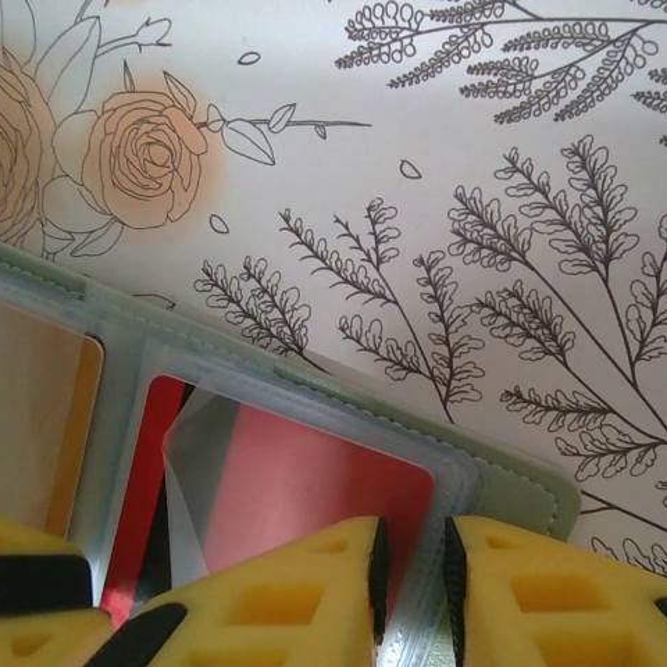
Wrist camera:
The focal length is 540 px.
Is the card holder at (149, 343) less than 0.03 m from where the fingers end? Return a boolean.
false

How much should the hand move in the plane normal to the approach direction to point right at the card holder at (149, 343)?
left: 0.050 m; up: 0.027 m

